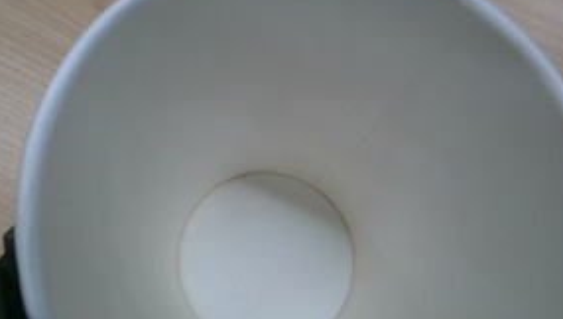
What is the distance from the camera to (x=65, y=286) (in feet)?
0.196

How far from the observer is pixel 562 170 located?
69 mm

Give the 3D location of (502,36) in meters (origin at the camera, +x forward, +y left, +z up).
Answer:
(0.071, -0.036, 0.020)

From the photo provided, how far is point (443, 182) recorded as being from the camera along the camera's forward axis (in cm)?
8.8

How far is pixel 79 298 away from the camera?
0.062 m

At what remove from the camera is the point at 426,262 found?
94mm

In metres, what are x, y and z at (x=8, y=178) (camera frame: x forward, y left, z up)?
(0.140, 0.094, -0.006)

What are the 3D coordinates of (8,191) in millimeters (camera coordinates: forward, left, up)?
(138, 93, -11)

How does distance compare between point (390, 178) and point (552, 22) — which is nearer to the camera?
point (390, 178)

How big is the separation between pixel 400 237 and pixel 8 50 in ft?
0.512

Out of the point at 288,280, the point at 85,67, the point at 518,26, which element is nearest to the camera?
the point at 85,67

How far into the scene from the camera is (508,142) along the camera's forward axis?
0.247ft

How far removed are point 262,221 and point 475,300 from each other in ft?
0.213

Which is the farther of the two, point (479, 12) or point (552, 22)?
point (552, 22)

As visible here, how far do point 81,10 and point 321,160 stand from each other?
0.121 meters

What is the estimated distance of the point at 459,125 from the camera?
0.082 meters

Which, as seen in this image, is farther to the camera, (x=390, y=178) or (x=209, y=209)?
(x=209, y=209)

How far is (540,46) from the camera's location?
19.7cm

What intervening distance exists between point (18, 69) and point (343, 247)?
135 millimetres

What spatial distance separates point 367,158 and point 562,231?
45mm

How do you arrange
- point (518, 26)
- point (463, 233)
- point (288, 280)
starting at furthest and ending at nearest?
point (518, 26) > point (288, 280) > point (463, 233)

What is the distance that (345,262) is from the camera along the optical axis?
127 millimetres

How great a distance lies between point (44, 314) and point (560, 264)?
2.94 inches
